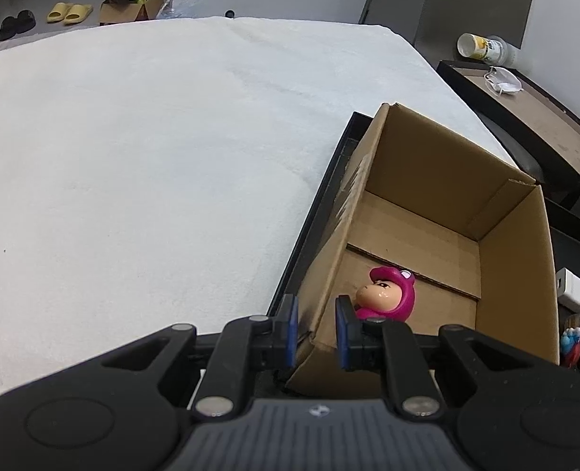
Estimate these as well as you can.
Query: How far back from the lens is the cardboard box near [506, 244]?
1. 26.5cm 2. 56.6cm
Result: 1
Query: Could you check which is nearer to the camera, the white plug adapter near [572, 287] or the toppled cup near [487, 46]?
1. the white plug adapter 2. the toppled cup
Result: 1
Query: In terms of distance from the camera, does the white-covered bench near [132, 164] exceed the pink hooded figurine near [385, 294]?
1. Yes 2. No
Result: 1
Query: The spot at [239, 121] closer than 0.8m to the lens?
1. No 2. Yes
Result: 2
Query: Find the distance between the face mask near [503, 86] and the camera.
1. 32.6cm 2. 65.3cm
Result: 2
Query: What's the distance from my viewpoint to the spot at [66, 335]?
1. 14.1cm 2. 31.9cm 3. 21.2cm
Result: 3
